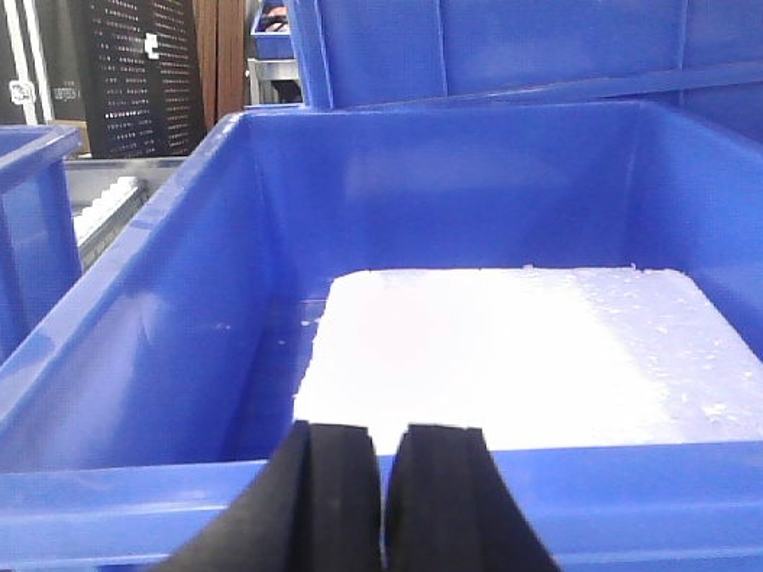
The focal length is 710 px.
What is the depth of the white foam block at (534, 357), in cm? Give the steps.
Real size ≈ 23.5 cm
Edge pixels: (310, 363), (752, 352)
Size in the image = √((752 - 310)² + (363 - 352)²) = 442 px
Depth = focal length · real size / size in the image = 710 · 23.5 / 442 = 37.7 cm
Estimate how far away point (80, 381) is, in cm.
23.1
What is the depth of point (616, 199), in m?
0.596
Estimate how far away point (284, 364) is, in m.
0.525
